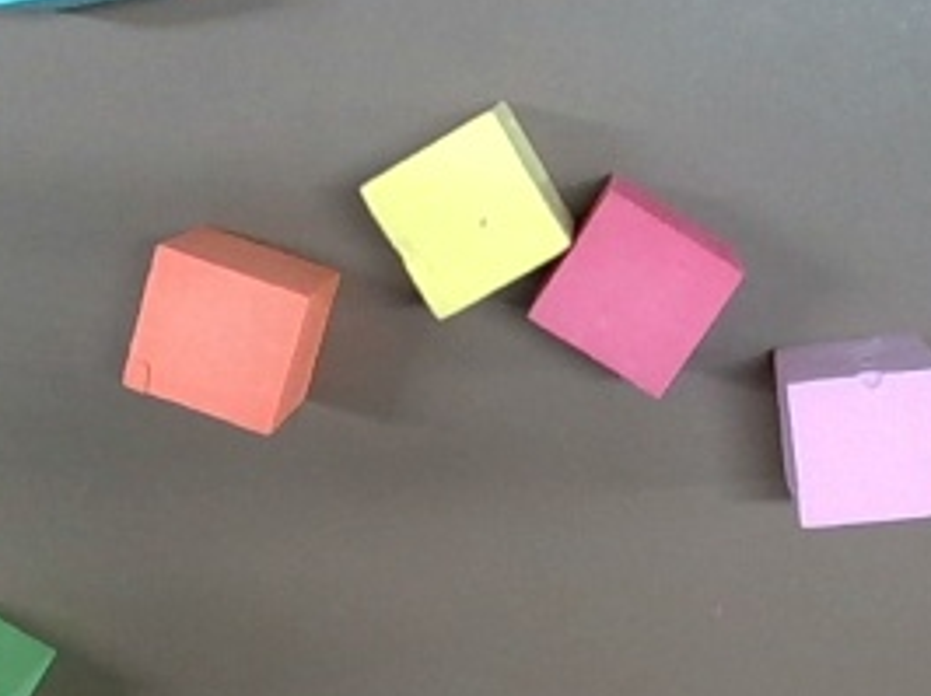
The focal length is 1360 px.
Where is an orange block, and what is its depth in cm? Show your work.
Location: (232, 320)
Opposite edges: (201, 410), (257, 241)
Size in the image = √((257 - 201)² + (410 - 241)²) = 178 px
True size ≈ 7.2 cm
Distance from the camera = focal length × true size / size in the image = 1360 × 7.2 / 178 = 55.0 cm
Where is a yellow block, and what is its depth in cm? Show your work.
Location: (474, 215)
Opposite edges: (400, 255), (545, 170)
Size in the image = √((545 - 400)² + (255 - 170)²) = 168 px
True size ≈ 6.2 cm
Distance from the camera = focal length × true size / size in the image = 1360 × 6.2 / 168 = 50.2 cm
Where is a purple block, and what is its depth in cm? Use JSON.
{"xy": [862, 403], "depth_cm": 51.3}
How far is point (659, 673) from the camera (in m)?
0.610
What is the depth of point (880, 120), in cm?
54.8
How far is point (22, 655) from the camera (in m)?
0.601
